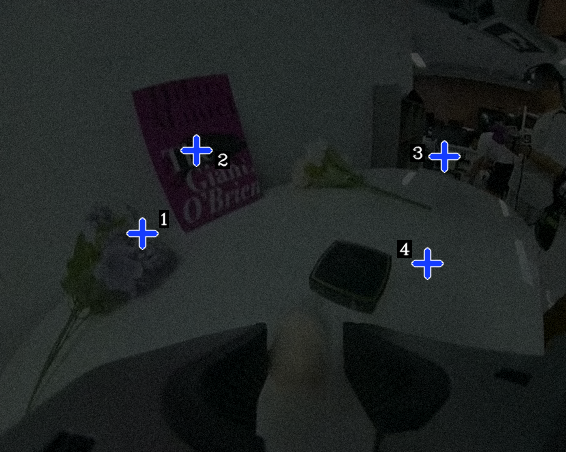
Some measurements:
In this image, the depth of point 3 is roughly 204 cm.
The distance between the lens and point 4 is 15 cm.
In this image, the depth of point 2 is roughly 28 cm.
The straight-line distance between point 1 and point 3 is 331 cm.
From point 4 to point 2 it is 35 cm.
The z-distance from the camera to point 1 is 19 cm.
